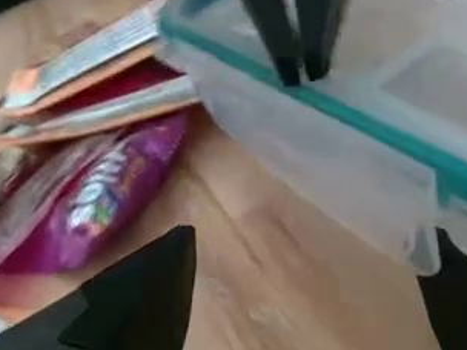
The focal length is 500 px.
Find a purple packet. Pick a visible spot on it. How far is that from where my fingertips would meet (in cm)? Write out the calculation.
Where the fingertips would meet: at (307, 248), depth ≈ 10.9 cm
Purple packet: at (103, 198), depth ≈ 19.0 cm
Forward = object depth - fingertip depth = 19.0 - 10.9 = 8.1 cm
Right of the fingertips ≈ -7.0 cm
Down from the fingertips ≈ -0.5 cm
Straight-line distance = √(forward² + right² + down²) = √(8.1² + (-7.0)² + (-0.5)²) = 10.7 cm
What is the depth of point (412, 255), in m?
0.096
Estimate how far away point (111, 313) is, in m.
0.066
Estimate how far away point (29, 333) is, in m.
0.061
